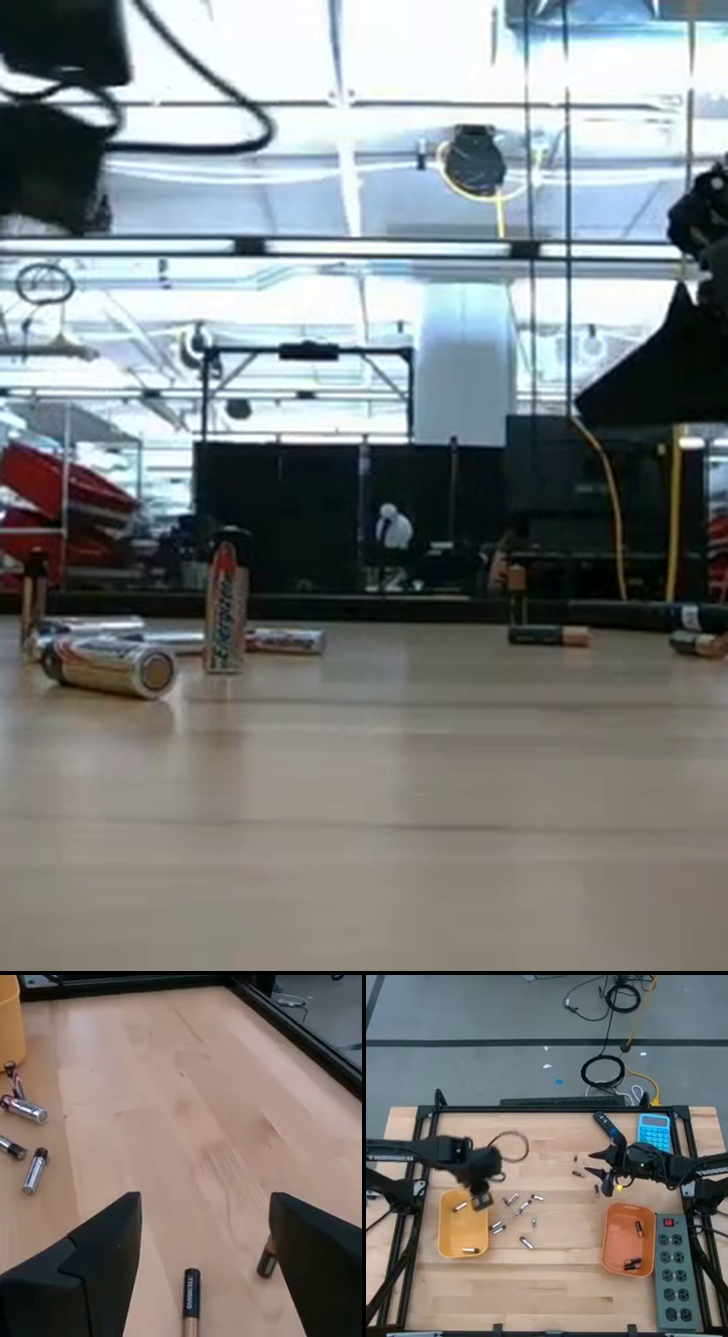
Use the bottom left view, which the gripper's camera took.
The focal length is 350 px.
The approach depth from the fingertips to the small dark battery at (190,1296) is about 6.9 centimetres.
